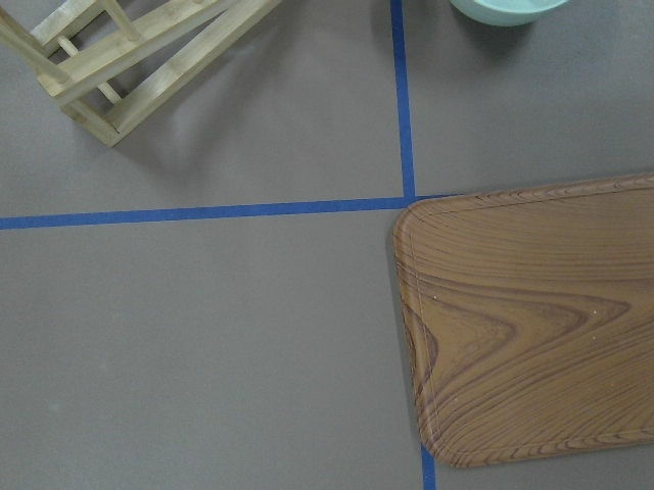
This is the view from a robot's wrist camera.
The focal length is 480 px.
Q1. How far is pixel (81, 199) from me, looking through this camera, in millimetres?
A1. 410

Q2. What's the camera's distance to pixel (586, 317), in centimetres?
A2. 38

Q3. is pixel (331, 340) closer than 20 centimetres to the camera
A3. no

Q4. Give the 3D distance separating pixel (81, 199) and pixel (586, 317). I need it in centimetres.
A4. 43

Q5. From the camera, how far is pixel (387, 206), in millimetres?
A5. 407

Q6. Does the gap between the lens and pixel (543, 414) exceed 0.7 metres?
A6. no

